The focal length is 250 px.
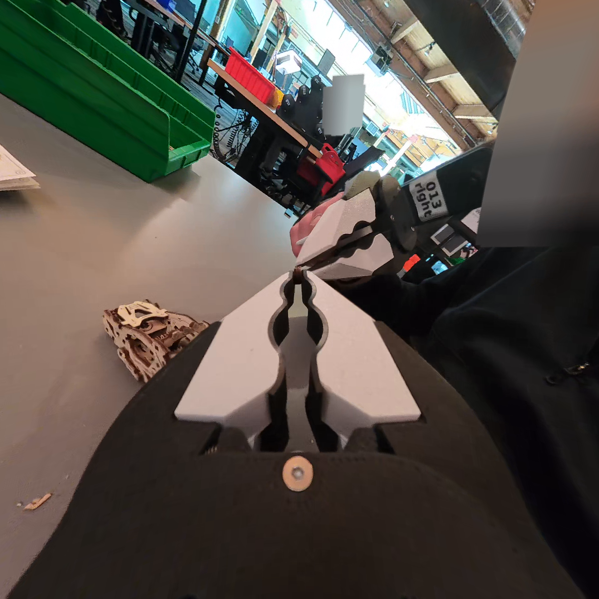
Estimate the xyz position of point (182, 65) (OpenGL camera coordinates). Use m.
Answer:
(-1.392, 2.790, -2.994)

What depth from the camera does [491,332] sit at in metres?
0.252

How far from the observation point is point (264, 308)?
0.102 meters

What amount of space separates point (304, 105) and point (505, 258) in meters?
1.687

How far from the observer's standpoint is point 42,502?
12.6cm

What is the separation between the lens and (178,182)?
429 mm

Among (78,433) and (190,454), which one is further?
(78,433)

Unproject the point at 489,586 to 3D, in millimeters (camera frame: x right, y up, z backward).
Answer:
(28, -42, -37)

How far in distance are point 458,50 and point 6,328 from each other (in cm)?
478.8

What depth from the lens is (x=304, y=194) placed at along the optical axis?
207.5 cm

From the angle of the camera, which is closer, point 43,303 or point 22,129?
point 43,303

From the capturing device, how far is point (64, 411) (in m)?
0.154

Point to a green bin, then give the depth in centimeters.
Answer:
(106, 106), 31.0 centimeters

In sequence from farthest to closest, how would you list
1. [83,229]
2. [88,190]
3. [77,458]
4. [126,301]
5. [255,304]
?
[88,190]
[83,229]
[126,301]
[77,458]
[255,304]

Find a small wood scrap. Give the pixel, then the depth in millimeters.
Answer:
(37, 501), 126 millimeters

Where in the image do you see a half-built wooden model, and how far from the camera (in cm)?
(147,337), 17.0 cm

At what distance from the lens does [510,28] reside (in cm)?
261.1

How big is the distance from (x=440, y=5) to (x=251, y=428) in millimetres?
4702

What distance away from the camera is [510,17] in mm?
2533

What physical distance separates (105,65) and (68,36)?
5.9 cm
